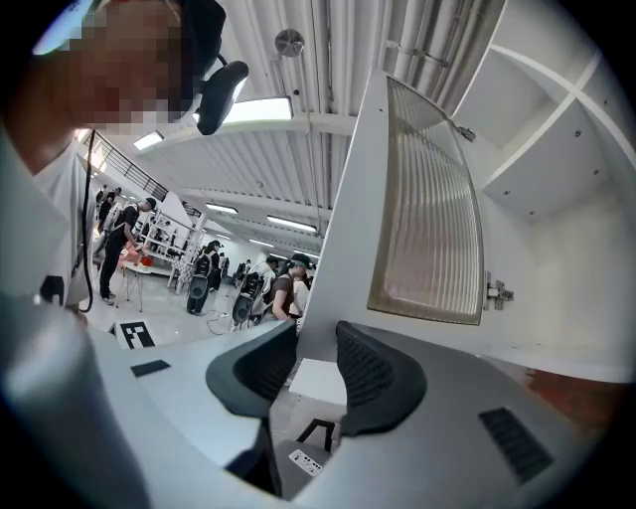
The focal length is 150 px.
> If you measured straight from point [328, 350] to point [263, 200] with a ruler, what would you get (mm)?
3683
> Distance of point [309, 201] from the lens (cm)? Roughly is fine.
304
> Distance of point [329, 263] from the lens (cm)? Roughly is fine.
11
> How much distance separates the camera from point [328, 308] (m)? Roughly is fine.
0.10
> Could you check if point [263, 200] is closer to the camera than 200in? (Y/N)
Y
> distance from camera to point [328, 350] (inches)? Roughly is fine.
4
